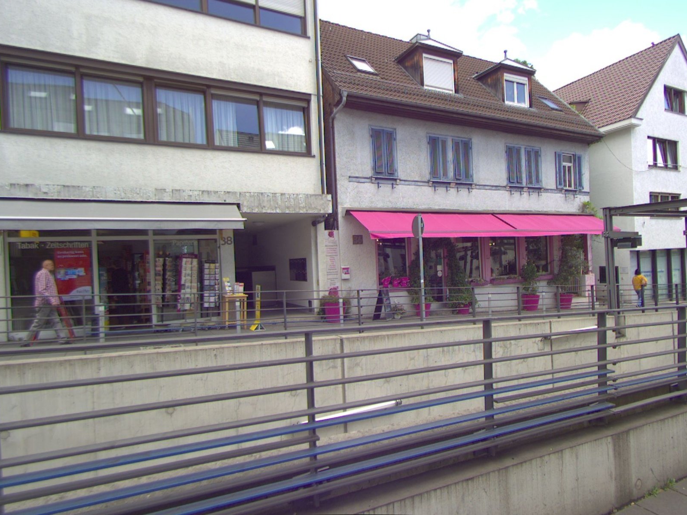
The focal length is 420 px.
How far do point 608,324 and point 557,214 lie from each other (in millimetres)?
10645

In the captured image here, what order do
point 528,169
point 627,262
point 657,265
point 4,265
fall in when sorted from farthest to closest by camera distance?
1. point 657,265
2. point 627,262
3. point 528,169
4. point 4,265

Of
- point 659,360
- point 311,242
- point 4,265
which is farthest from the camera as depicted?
point 311,242

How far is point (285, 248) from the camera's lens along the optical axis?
14.7 m

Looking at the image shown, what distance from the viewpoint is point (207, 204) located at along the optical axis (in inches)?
397

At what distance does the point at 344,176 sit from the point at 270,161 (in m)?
2.35

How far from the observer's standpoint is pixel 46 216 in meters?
8.37

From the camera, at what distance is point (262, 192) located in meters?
11.0

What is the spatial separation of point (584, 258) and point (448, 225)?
9211 mm

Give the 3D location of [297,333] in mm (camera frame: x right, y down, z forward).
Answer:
(-1073, 1723, 10002)

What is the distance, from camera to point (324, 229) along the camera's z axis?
12.9m

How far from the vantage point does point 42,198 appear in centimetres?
888

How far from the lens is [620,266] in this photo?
20126 millimetres

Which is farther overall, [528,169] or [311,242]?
[528,169]

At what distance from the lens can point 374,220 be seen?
12.5m

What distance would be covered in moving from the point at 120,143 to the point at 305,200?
460cm

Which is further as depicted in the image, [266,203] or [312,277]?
[312,277]

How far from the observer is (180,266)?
10653 mm

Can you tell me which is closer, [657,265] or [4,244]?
[4,244]

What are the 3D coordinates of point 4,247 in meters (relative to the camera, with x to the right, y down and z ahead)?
(-7.35, -0.20, 9.59)

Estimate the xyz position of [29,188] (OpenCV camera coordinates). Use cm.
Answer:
(-636, -135, 892)

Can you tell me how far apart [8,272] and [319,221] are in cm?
746

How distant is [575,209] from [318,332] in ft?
46.0
